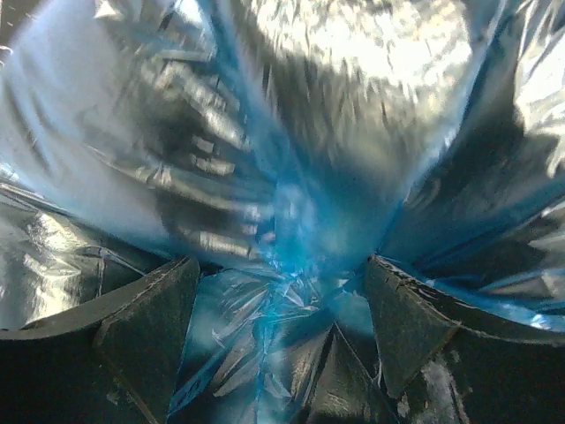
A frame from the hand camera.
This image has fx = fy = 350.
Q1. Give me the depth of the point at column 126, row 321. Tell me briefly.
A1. About 83 millimetres from the camera.

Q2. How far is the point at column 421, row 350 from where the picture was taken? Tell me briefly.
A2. Roughly 86 millimetres from the viewpoint.

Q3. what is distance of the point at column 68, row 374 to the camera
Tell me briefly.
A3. About 61 millimetres.

